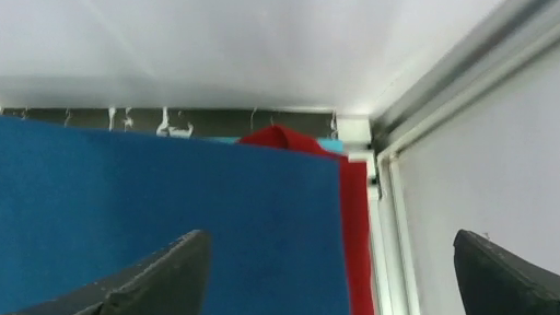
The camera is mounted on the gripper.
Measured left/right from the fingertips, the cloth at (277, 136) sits 3.6 cm to the left.
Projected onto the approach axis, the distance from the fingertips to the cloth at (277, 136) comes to 12.4 cm.
